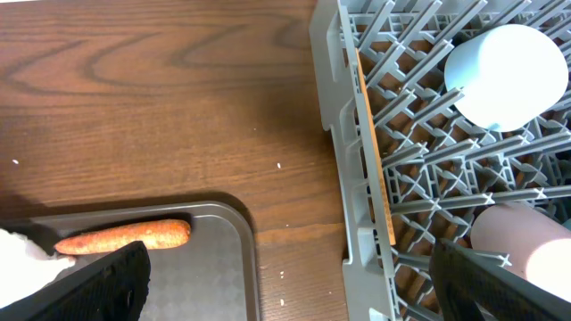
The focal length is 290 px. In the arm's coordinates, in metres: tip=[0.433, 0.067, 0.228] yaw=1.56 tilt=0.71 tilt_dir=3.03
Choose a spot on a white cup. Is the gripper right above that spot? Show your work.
White cup: pixel (506, 66)
Spot straight below the gripper: (265, 248)
Offset right in the image ≈ 0.235 m
Offset up in the image ≈ 0.177 m
Image right, in the arm's axes = (cos(yaw), sin(yaw)) = (cos(1.56), sin(1.56)) = (0.011, 1.000)
Image up, in the arm's axes = (-sin(yaw), cos(yaw)) = (-1.000, 0.011)
Move = offset right * image right + offset up * image up = 0.235 * (0.011, 1.000) + 0.177 * (-1.000, 0.011) = (-0.174, 0.237) m
New position = tip + move = (0.433, 0.067) + (-0.174, 0.237) = (0.259, 0.304) m
Distance to move = sqrt((-0.174)^2 + 0.237^2) = 0.294 m
Lined up (within 0.02 m)? 0.294 >= 0.02, so no
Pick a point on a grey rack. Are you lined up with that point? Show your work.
Grey rack: pixel (502, 168)
Spot straight below the gripper: (265, 248)
Offset right in the image ≈ 0.284 m
Offset up in the image ≈ 0.093 m
Image right, in the arm's axes = (cos(yaw), sin(yaw)) = (cos(1.56), sin(1.56)) = (0.011, 1.000)
Image up, in the arm's axes = (-sin(yaw), cos(yaw)) = (-1.000, 0.011)
Move = offset right * image right + offset up * image up = 0.284 * (0.011, 1.000) + 0.093 * (-1.000, 0.011) = (-0.090, 0.285) m
New position = tip + move = (0.433, 0.067) + (-0.090, 0.285) = (0.343, 0.352) m
Distance to move = sqrt((-0.090)^2 + 0.285^2) = 0.299 m
Lined up (within 0.02 m)? 0.299 >= 0.02, so no
